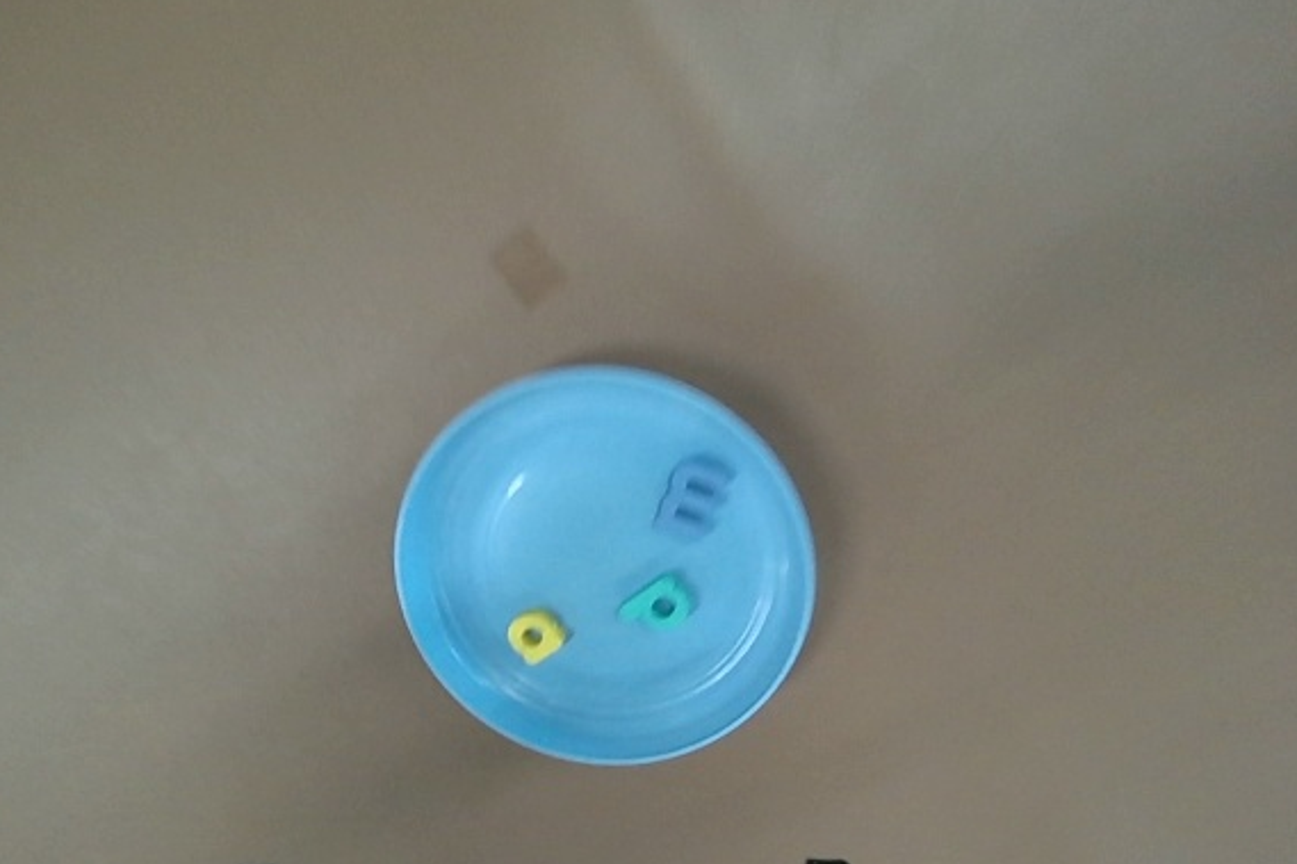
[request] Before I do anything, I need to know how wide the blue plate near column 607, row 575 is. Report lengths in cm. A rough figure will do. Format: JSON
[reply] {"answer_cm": 20}
